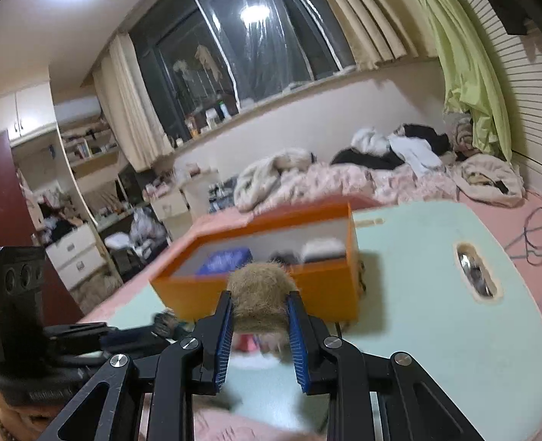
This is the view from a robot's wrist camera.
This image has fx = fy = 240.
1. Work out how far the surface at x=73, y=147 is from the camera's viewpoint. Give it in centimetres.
Approximately 172.2 centimetres.
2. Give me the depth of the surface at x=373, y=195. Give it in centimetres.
Its depth is about 64.0 centimetres.
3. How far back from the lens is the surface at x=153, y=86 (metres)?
About 1.743 metres.
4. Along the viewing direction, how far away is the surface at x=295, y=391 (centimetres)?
Its depth is about 14.9 centimetres.
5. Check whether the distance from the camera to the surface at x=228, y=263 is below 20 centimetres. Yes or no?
No
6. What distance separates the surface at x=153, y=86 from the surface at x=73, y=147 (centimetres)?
106.4 centimetres or so.
